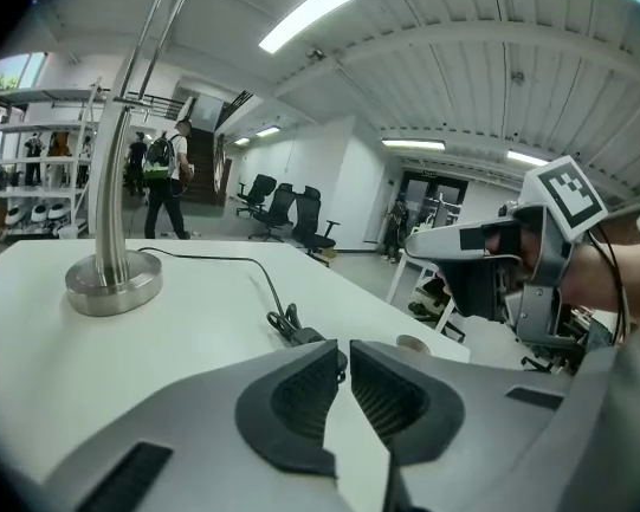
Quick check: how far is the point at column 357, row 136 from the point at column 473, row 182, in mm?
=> 3093
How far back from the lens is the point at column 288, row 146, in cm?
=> 419.7
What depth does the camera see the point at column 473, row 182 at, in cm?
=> 325.5
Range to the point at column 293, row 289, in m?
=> 0.343
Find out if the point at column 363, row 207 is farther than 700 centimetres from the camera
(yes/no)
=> No.
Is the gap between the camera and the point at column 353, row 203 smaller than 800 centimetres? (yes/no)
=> Yes.
